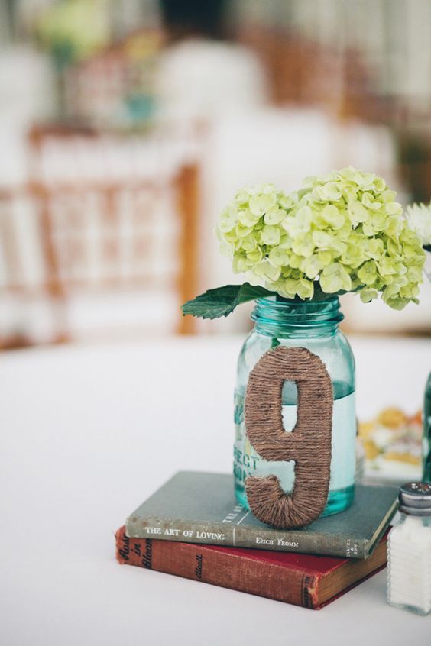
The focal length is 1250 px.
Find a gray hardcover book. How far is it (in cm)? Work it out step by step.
Position in the image: (241, 528)
Edges: (133, 512), (385, 528)
Apparent size = √((385 - 133)² + (528 - 512)²) = 253 px
Real size ≈ 20.0 cm
Distance from the camera = focal length · real size / apparent size = 1250 · 20.0 / 253 = 98.8 cm
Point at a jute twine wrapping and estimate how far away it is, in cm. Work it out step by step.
Position in the image: (293, 441)
Edges: (290, 348), (290, 527)
Apparent size = 527 - 348 = 179 px
Real size ≈ 13.8 cm
Distance from the camera = focal length · real size / apparent size = 1250 · 13.8 / 179 = 96.4 cm
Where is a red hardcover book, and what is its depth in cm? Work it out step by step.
Position in the image: (253, 568)
Edges: (118, 552), (381, 568)
Apparent size = √((381 - 118)² + (568 - 552)²) = 263 px
Real size ≈ 20.2 cm
Distance from the camera = focal length · real size / apparent size = 1250 · 20.2 / 263 = 96.0 cm
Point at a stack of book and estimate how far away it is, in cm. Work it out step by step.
Position in the image: (251, 544)
Edges: (118, 531), (384, 553)
Apparent size = √((384 - 118)² + (553 - 531)²) = 267 px
Real size ≈ 20.8 cm
Distance from the camera = focal length · real size / apparent size = 1250 · 20.8 / 267 = 97.4 cm
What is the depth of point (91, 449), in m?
1.300
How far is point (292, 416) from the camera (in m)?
0.991
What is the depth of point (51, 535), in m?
1.072
